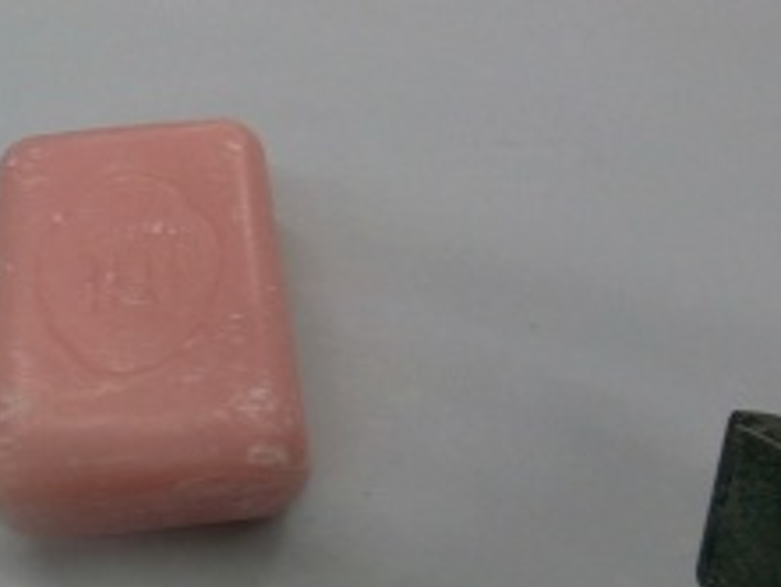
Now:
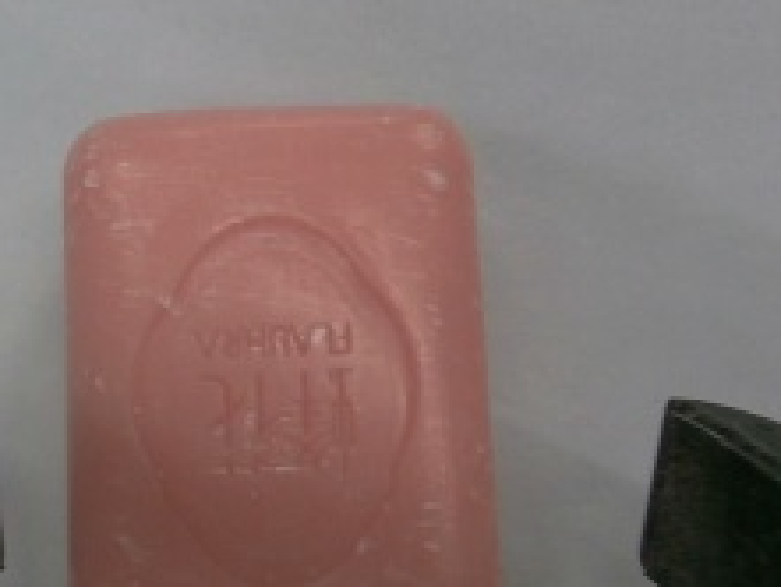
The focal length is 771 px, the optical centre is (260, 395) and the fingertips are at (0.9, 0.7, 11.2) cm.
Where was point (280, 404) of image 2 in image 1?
[131, 266]
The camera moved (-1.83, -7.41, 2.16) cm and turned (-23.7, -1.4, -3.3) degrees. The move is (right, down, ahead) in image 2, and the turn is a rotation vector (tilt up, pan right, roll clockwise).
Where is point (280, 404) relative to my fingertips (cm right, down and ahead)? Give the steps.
Same point in image 1: (131, 266)
Lens distortion: small
With the camera's turn undone = (131, 266) rotated by (23.7, 1.4, 3.3) degrees = (148, -117)
Shift in y = -117 - 404 = -521 px
Pixels from centre = -117 - 395 = -512 px
Depth = (focal length * move down - pixels from centre * move ahead) / shift = (771 * (-7.41) - (-512) * 2.16) / (-521) = (-5713.11 - (-1105.92)) / (-521) = -4607.19 / (-521) = 8.8 cm
Right of the camera = (x - centre x) * depth / focal length = (280 - 260) * 8.8 / 771 = 0.2 cm
Down from the camera = (y - centre y) * depth / focal length = (404 - 395) * 8.8 / 771 = 0.1 cm
From the fingertips = (right, down, depth) - fingertips = (0.2, 0.1, 8.8) - (0.9, 0.7, 11.2) = (-0.7, -0.6, -2.4) cm
Between the fingers? maybe
